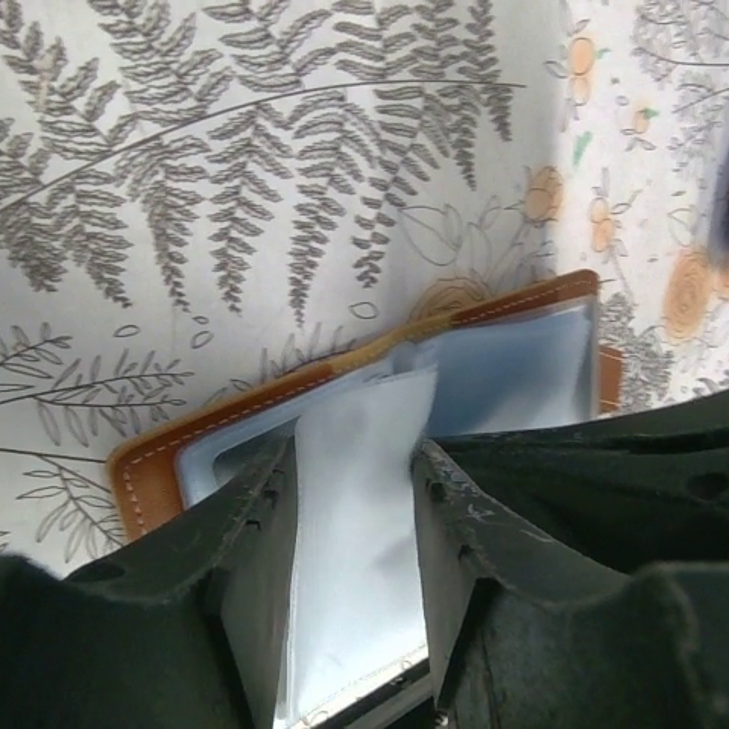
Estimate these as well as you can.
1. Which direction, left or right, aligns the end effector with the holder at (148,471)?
left
